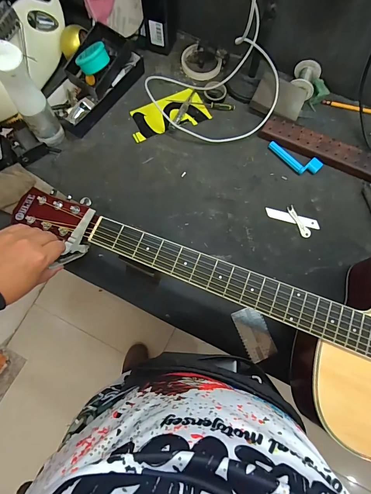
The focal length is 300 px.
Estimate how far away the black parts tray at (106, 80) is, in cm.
60.6
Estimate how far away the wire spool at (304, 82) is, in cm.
63.2
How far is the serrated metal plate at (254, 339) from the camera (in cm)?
51.9
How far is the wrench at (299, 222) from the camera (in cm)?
57.4
